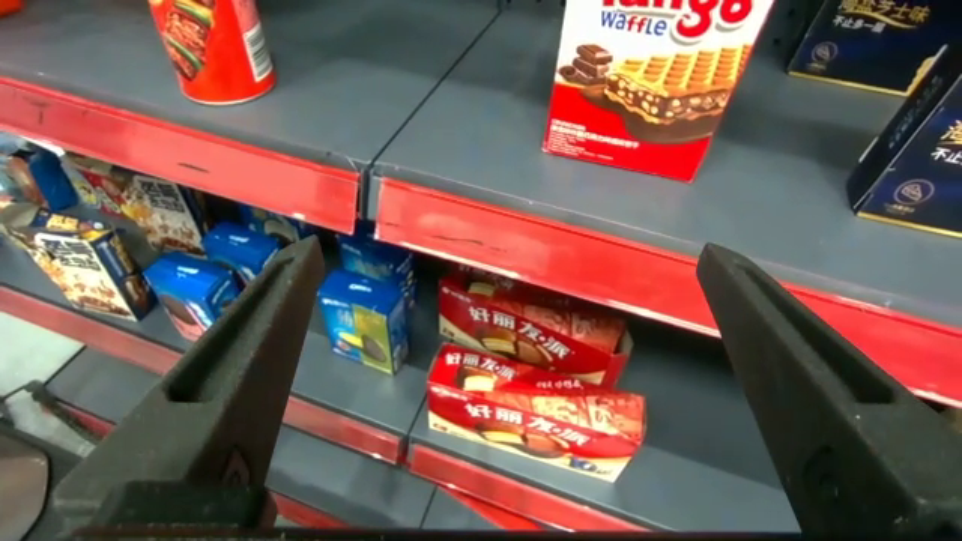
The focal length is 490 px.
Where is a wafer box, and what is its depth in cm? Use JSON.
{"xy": [653, 53], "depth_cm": 26.7}
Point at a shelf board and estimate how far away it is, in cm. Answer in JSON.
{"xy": [526, 212], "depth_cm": 30.1}
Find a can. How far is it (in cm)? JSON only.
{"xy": [212, 35], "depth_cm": 32.3}
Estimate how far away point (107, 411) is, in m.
1.001
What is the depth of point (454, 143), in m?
0.337
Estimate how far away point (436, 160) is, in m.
0.322
